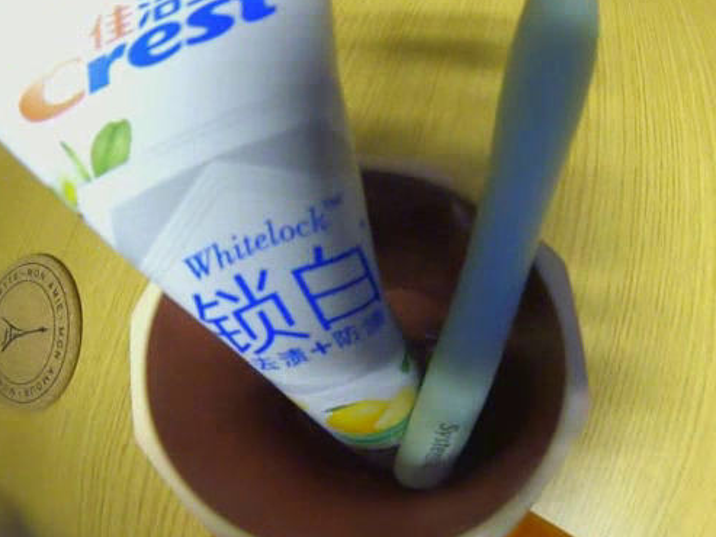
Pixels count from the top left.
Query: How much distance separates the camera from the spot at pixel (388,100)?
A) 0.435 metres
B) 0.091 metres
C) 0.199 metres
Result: C
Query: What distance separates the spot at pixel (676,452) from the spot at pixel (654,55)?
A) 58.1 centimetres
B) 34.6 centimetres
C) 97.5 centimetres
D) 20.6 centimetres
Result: D
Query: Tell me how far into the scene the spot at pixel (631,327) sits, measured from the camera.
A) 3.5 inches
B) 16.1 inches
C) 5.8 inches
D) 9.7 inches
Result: C
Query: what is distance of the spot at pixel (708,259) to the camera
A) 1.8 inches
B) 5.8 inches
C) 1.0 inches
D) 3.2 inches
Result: B
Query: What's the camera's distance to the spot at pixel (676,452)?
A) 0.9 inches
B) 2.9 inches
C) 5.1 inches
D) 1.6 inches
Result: C
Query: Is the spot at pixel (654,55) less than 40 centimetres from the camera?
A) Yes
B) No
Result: A
